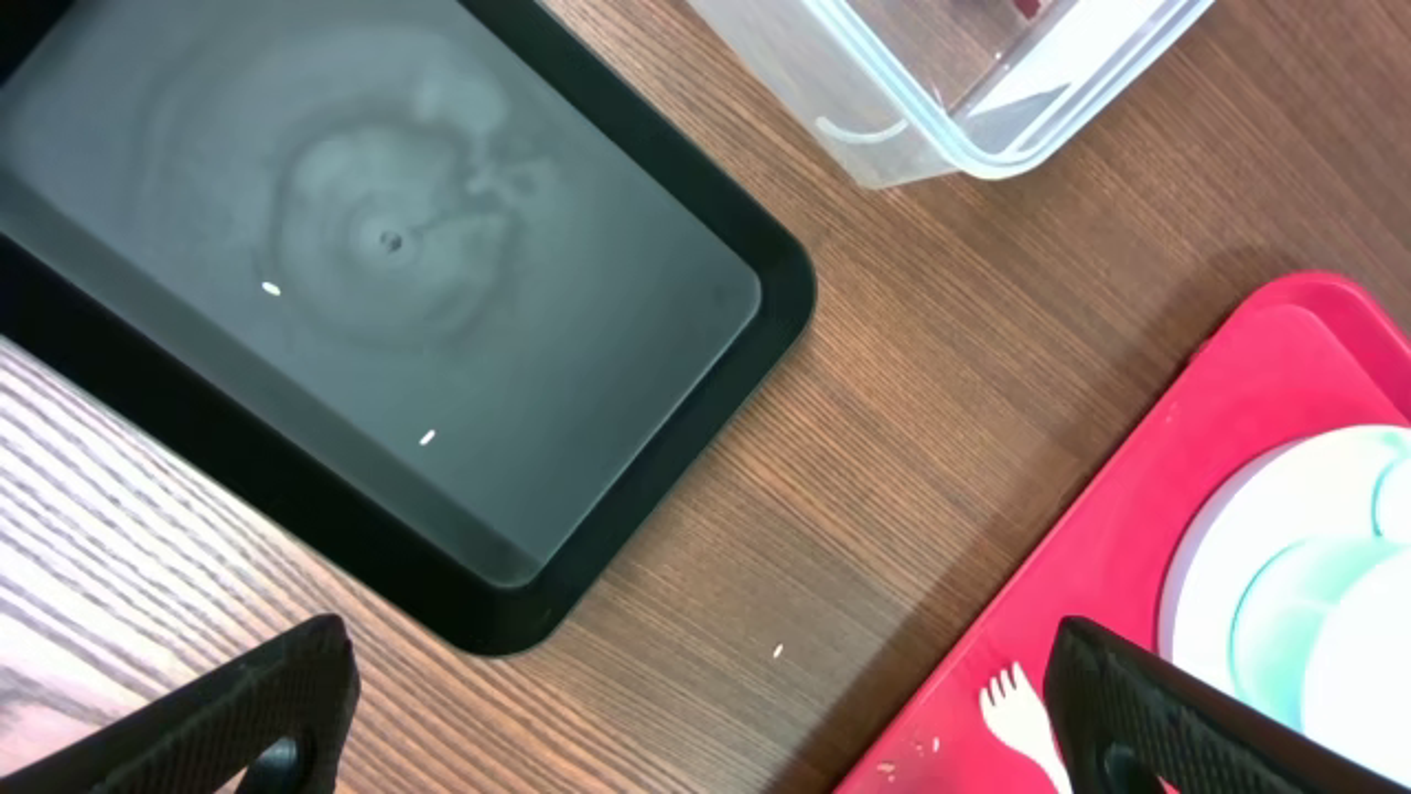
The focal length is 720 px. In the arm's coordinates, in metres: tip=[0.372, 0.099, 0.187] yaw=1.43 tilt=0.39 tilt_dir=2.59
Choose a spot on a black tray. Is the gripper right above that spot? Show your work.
Black tray: at (492, 594)
Going straight down, the gripper lands at: (625, 435)
Error right in the picture ≈ -0.054 m
Error up in the picture ≈ -0.063 m
Picture right, in the arm's axes = (cos(yaw), sin(yaw)) = (cos(1.43), sin(1.43)) = (0.140, 0.990)
Picture up, in the arm's axes = (-sin(yaw), cos(yaw)) = (-0.990, 0.140)
Move = error right × picture right + error up × picture up = -0.054 × (0.140, 0.990) + (-0.063) × (-0.990, 0.140) = (0.055, -0.062) m
Target = tip + move = (0.372, 0.099) + (0.055, -0.062) = (0.427, 0.037) m
Distance to move = √(0.055² + (-0.062)²) = 0.083 m
Lined up (within 0.02 m)? 0.083 ≥ 0.02, so no
